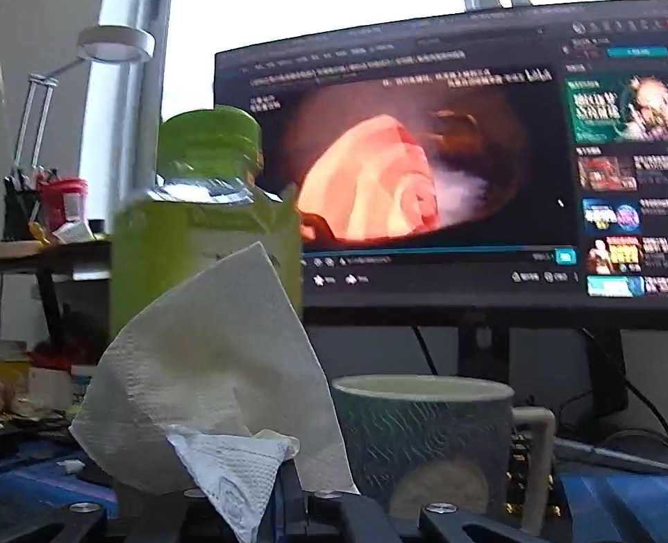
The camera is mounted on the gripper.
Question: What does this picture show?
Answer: A gripper holds a tissue in front of a green-capped bottle and a patterned mug on a desk, with a monitor playing a video behind them.

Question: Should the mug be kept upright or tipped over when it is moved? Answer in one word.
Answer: Upright

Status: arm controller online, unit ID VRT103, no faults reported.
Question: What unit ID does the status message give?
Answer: VRT103

Question: How far away does the surface at (195, 22) sit from the point where this was shot? Give it in centimetres. Reply in plain English.
Answer: The range from the camera to the surface at (195, 22) is 98.4 centimeters.

Question: Is the tissue near (216, 380) more remote from the camera than the green cap near (210, 140)?
Answer: No.

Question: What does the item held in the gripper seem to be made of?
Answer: It seems to be made of thin, soft paper.

